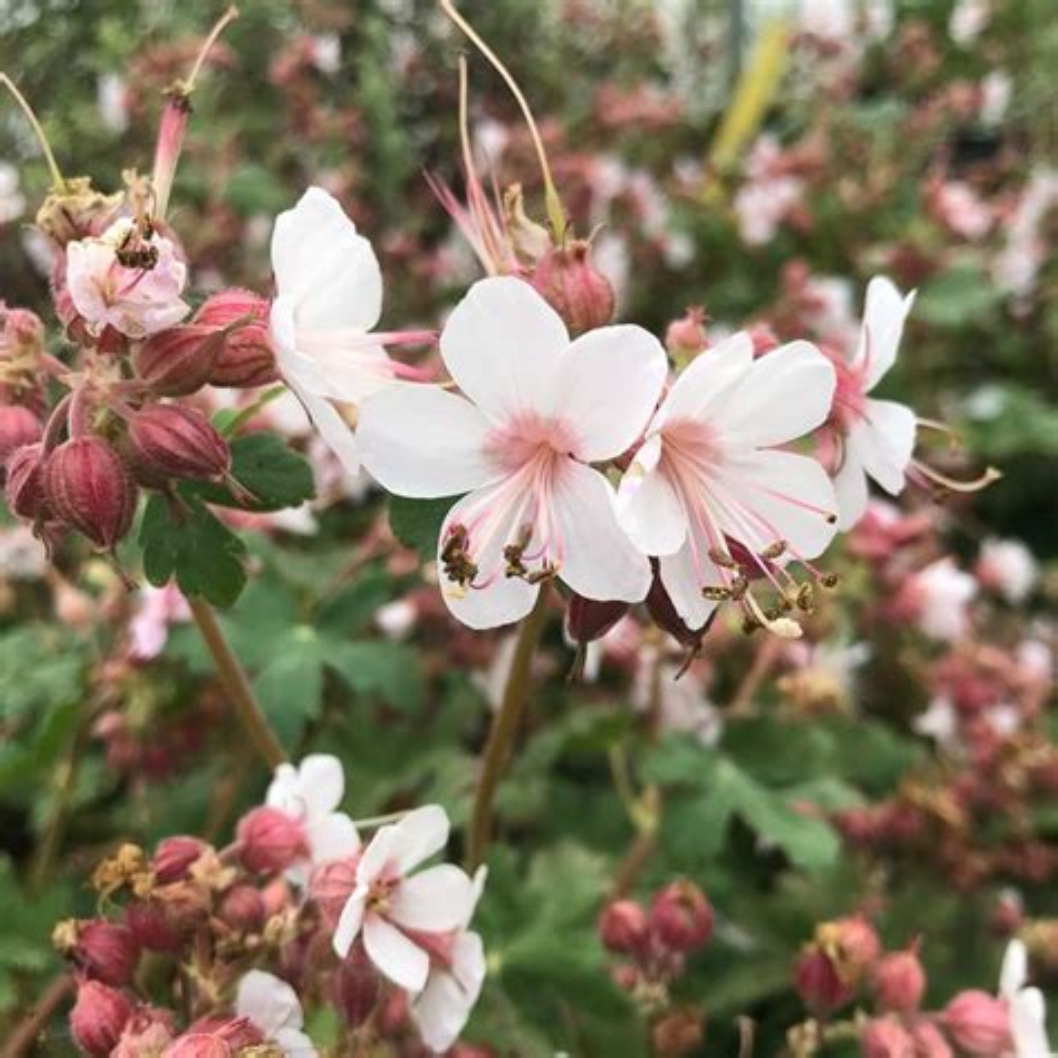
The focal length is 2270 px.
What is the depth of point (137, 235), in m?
0.173
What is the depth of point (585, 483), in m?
0.173
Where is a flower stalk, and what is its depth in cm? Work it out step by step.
Position in the image: (505, 728)
Edge pixels: (467, 869), (545, 581)
Size in pixels = sqrt((545 - 467)^2 + (869 - 581)^2) = 298 px
Physical size ≈ 2.8 cm
Distance from the camera = focal length * physical size / size in pixels = 2270 * 2.8 / 298 = 21.3 cm
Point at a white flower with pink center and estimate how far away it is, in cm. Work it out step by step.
Position in the image: (518, 451)
Edge pixels: (518, 617), (523, 282)
Size in pixels = sqrt((523 - 518)^2 + (617 - 282)^2) = 335 px
Physical size ≈ 2.5 cm
Distance from the camera = focal length * physical size / size in pixels = 2270 * 2.5 / 335 = 16.9 cm
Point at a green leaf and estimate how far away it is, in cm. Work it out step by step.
Position in the image: (193, 550)
Edge pixels: (146, 510), (237, 592)
Size in pixels = sqrt((237 - 146)^2 + (592 - 510)^2) = 122 px
Physical size ≈ 1.1 cm
Distance from the camera = focal length * physical size / size in pixels = 2270 * 1.1 / 122 = 20.5 cm
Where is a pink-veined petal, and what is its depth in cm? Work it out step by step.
Position in the image: (505, 347)
Edge pixels: (489, 280), (521, 411)
Size in pixels = sqrt((521 - 489)^2 + (411 - 280)^2) = 135 px
Physical size ≈ 1.0 cm
Distance from the camera = focal length * physical size / size in pixels = 2270 * 1.0 / 135 = 16.8 cm
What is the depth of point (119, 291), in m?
0.174
